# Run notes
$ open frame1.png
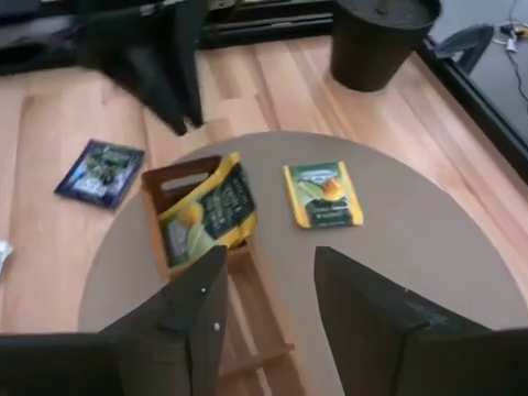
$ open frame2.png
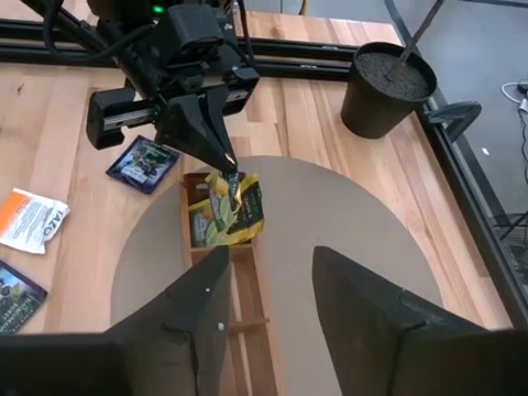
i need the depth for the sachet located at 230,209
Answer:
35.7 cm
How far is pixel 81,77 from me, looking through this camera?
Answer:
51.2 cm
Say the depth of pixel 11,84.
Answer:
48.1 cm
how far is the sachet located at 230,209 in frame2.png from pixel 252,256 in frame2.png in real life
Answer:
5.4 cm
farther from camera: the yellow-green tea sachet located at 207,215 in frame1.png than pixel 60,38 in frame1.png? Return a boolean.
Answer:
True
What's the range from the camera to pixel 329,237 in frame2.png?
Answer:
45.4 cm
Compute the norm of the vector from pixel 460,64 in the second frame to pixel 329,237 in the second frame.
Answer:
235.8 cm
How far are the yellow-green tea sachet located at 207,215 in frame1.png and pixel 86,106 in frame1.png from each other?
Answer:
23.9 cm
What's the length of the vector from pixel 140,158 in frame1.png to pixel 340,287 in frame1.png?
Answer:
32.4 cm
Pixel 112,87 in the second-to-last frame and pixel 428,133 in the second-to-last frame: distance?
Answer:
38.5 cm
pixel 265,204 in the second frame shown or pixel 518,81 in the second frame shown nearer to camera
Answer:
Pixel 265,204 in the second frame shown
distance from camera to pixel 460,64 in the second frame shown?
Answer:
231.0 cm
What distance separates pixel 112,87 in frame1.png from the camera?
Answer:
42.8 cm
